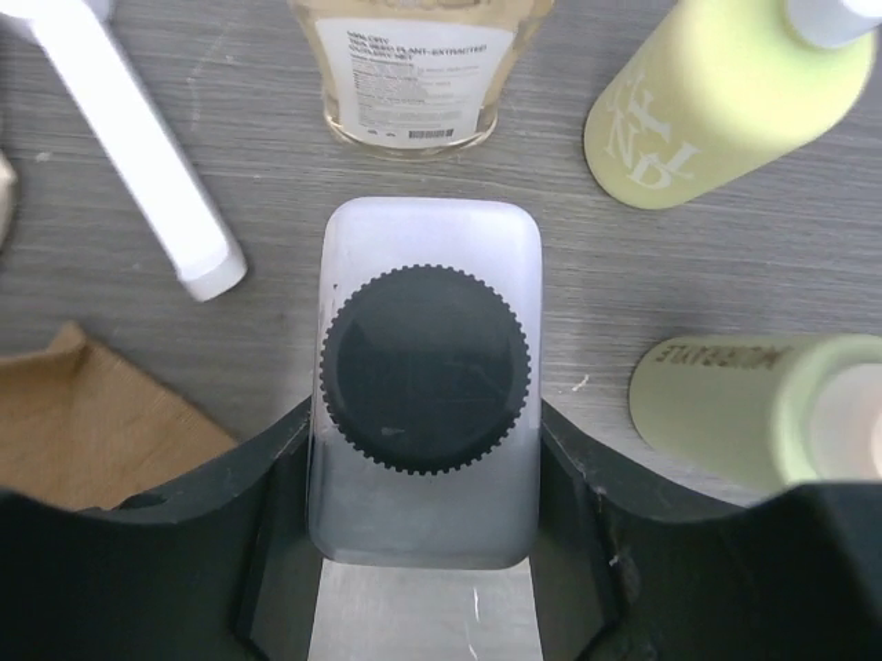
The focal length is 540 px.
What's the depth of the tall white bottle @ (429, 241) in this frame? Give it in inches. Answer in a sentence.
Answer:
The tall white bottle @ (429, 241) is at a depth of 4.5 inches.
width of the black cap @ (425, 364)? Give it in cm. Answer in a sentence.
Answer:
The real-world width of the black cap @ (425, 364) is close to 3.9 centimetres.
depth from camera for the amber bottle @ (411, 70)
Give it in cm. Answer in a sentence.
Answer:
In camera coordinates, the amber bottle @ (411, 70) has a depth of 19.5 centimetres.
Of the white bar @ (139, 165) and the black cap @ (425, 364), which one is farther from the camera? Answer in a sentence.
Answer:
Between the black cap @ (425, 364) and the white bar @ (139, 165), the one lying at greater depth is the white bar.
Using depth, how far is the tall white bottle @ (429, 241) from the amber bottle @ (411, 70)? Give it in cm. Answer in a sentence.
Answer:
The direct distance between the tall white bottle @ (429, 241) and the amber bottle @ (411, 70) works out to 11.1 centimetres.
